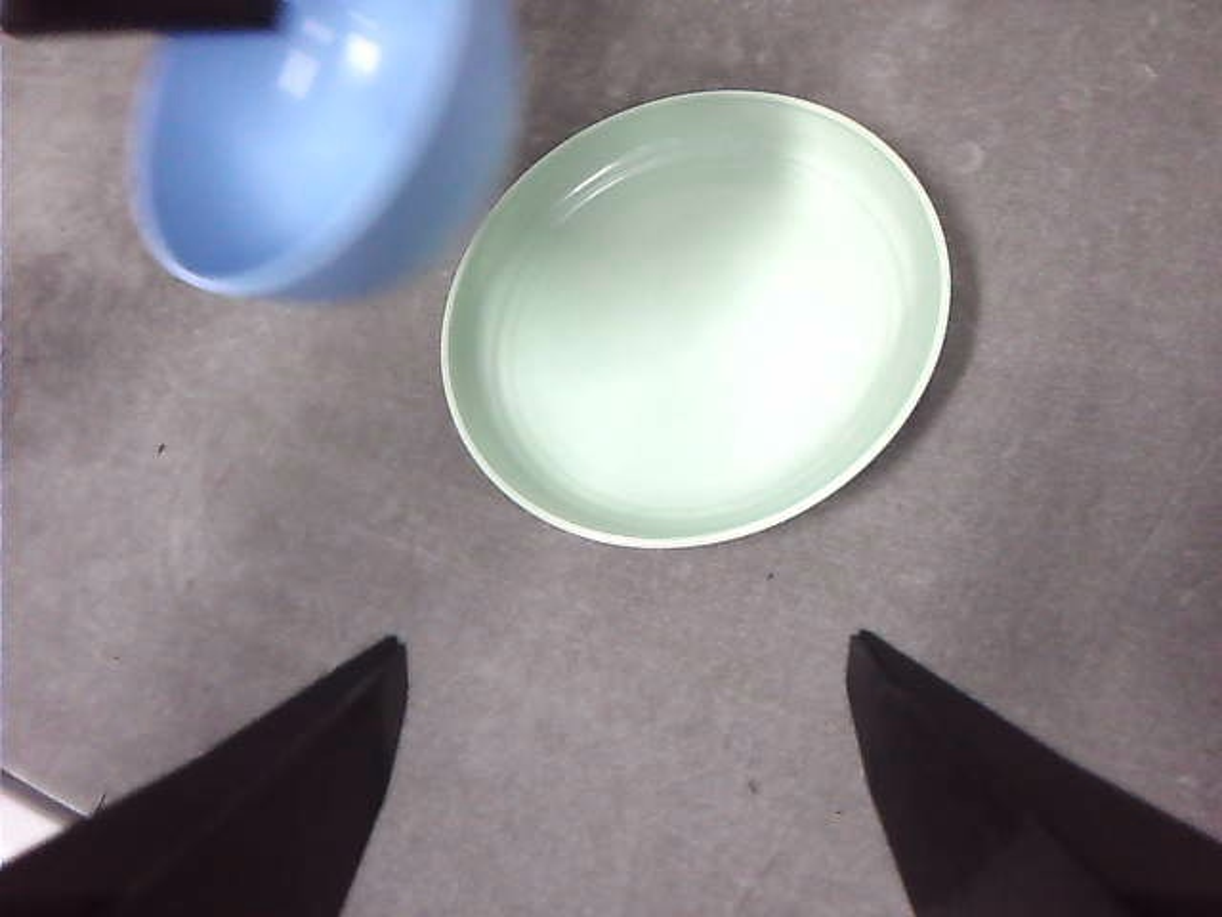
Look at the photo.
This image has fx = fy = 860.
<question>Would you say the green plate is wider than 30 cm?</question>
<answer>no</answer>
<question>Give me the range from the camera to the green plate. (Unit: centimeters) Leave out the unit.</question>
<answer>35</answer>
